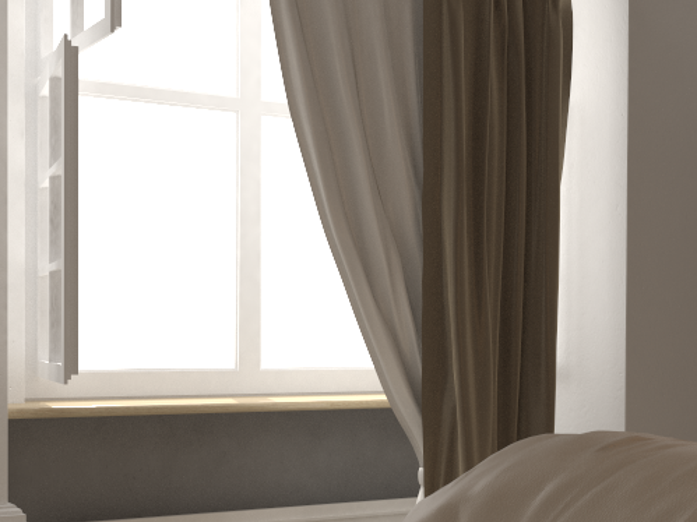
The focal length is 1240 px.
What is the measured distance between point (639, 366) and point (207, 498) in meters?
1.46

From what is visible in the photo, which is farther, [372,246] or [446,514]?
[372,246]

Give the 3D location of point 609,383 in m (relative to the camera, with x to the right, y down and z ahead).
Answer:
(0.82, 0.38, 3.84)

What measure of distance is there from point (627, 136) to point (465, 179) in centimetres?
57

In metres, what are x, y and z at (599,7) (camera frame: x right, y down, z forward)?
(0.80, -0.80, 3.97)

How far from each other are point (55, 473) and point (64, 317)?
76cm

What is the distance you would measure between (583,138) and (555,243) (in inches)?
17.5

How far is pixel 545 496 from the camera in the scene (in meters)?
1.24

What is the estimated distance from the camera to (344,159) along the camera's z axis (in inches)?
140

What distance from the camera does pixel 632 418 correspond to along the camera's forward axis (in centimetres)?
379

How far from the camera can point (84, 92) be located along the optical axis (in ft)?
13.2

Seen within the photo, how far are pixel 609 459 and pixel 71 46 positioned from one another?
2426 millimetres

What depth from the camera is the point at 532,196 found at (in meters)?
3.78

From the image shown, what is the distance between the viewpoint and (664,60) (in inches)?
154

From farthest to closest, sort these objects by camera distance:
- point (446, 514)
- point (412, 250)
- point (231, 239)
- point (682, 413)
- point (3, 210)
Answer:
point (231, 239) → point (682, 413) → point (412, 250) → point (3, 210) → point (446, 514)

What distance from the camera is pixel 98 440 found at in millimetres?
3868

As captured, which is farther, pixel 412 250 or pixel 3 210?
pixel 412 250

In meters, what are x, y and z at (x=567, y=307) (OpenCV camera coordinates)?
(0.72, 0.15, 4.04)

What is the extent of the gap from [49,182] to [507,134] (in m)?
1.36

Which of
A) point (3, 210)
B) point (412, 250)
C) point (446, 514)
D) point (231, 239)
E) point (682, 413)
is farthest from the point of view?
point (231, 239)

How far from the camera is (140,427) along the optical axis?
3936 mm

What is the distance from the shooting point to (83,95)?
4.04 meters

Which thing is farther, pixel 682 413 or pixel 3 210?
pixel 682 413
